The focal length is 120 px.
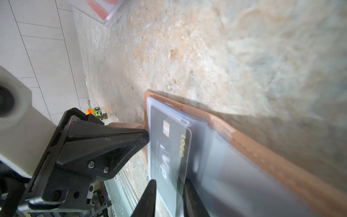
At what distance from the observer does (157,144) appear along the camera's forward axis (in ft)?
0.431

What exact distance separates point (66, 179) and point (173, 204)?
10.6 cm

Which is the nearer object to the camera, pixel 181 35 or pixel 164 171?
pixel 181 35

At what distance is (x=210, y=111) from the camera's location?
76 millimetres

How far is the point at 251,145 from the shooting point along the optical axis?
60 millimetres

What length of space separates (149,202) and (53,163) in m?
0.102

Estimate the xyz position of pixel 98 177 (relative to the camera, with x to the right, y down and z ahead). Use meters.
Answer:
(-0.084, 0.071, 0.148)

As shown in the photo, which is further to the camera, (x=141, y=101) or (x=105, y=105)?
(x=105, y=105)

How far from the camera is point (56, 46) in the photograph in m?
0.508

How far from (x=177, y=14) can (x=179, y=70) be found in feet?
0.111

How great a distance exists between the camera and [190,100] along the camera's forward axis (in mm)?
87

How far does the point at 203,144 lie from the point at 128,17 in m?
0.145

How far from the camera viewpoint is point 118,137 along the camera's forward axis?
0.131 m

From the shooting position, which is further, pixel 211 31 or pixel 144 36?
pixel 144 36

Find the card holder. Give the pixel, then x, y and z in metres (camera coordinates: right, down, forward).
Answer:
(262, 153), at (0.044, 0.017, 0.057)

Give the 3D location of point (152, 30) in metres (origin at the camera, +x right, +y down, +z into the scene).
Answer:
(-0.014, -0.069, 0.106)

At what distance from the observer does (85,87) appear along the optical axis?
61.9cm

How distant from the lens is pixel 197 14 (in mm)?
70
